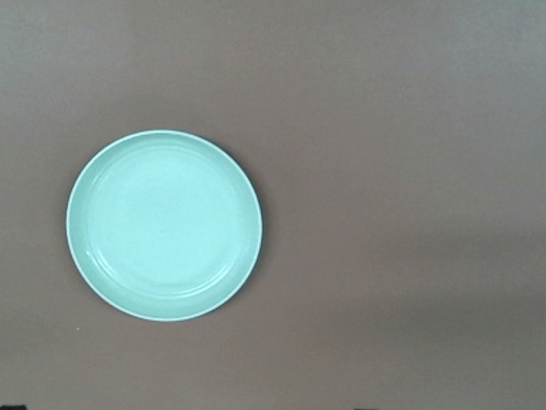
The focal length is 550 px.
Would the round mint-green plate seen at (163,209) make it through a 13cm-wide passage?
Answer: no
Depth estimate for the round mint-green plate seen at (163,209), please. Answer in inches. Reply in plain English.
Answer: From the viewpoint of this photo, the round mint-green plate seen at (163,209) is 22.6in away.
